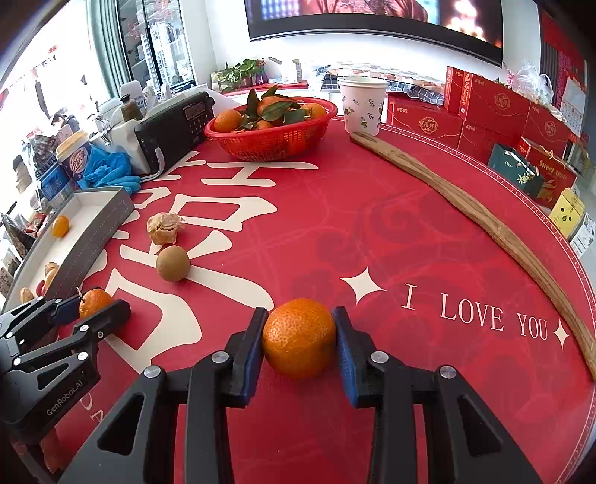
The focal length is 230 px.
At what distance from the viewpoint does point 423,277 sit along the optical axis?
140 millimetres

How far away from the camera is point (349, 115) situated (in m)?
0.273

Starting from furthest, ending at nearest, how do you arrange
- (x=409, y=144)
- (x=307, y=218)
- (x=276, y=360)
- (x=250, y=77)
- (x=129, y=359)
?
(x=250, y=77) → (x=409, y=144) → (x=307, y=218) → (x=129, y=359) → (x=276, y=360)

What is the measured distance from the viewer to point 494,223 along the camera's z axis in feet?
0.507

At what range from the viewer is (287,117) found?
0.217m

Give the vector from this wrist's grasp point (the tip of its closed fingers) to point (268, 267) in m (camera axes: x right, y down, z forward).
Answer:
(-0.023, -0.028, 0.028)

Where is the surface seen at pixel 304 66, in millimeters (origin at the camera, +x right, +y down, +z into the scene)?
(32, -1389, 1279)

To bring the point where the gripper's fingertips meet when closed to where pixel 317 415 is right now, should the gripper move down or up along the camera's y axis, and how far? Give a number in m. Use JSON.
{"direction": "down", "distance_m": 0.044}

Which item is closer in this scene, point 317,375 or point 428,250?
point 317,375

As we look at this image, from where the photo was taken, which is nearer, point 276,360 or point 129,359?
point 276,360

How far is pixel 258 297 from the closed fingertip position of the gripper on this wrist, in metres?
0.032

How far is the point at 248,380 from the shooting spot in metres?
0.068

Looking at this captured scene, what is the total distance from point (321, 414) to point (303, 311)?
5.6 cm

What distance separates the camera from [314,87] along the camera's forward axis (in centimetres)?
117.4

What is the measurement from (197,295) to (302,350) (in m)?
0.094

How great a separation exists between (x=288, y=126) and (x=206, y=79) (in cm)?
202.1

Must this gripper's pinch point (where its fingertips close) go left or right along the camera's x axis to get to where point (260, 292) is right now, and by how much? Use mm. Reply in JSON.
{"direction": "left", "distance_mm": 27}

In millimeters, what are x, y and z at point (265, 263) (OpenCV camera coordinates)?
(-25, 6, 160)

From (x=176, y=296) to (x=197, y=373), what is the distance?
0.332 ft

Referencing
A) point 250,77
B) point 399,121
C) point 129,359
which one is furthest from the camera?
point 250,77

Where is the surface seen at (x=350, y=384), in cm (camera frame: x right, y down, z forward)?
(1.7, 4.4, 6.8)

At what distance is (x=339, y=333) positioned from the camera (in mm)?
96

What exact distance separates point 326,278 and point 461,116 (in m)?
1.338

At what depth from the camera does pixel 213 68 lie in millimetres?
1429

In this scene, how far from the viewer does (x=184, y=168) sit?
0.923ft

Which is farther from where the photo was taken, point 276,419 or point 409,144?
point 409,144

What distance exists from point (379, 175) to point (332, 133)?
12.9cm
